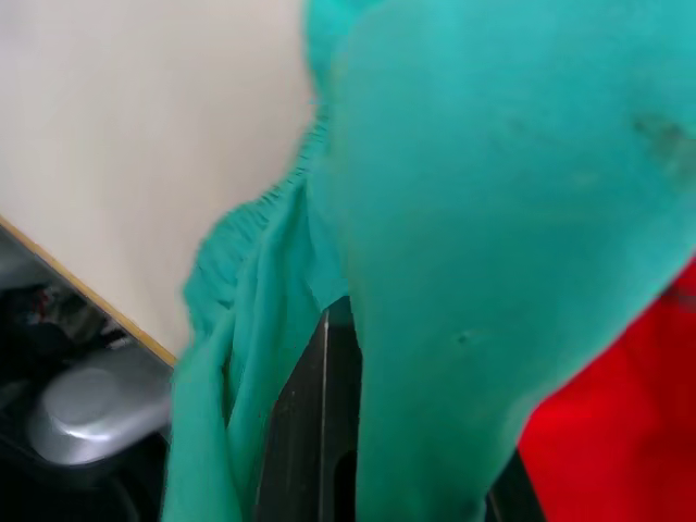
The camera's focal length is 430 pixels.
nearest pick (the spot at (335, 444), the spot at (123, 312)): spot at (335, 444)
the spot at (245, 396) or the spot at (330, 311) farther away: spot at (245, 396)
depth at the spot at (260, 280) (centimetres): 12
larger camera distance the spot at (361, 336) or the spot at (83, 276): spot at (83, 276)
